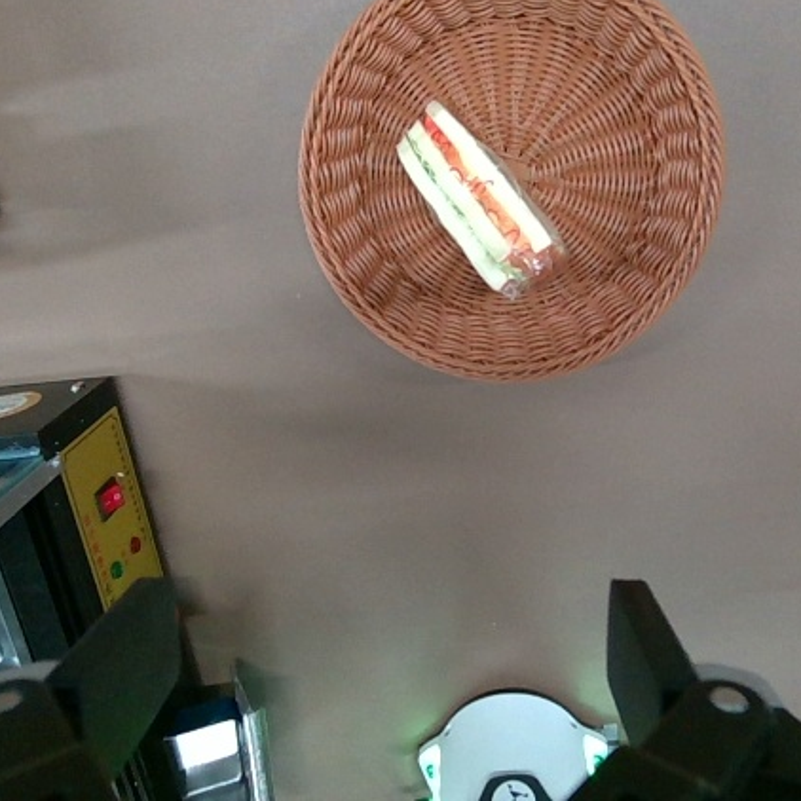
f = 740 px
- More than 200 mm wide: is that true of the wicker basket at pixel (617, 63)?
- yes
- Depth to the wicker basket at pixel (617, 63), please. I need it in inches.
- 20.5 in
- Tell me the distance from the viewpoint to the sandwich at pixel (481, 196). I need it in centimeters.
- 47.3 cm
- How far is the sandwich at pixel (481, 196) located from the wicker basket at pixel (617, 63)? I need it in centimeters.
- 15.1 cm
